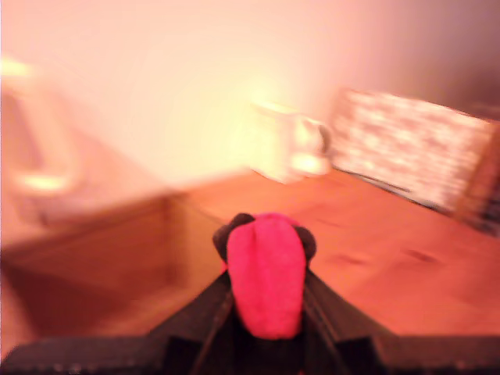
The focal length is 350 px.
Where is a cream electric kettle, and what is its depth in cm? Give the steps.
Location: (35, 130)
Edges: (40, 73), (42, 197)
Apparent span = sqrt((42 - 40)^2 + (197 - 73)^2) = 124 px
Actual span ≈ 14.4 cm
Depth = focal length * actual span / apparent span = 350 * 14.4 / 124 = 40.6 cm
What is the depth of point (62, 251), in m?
0.250
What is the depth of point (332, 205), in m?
0.665
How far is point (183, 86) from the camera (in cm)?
61.0
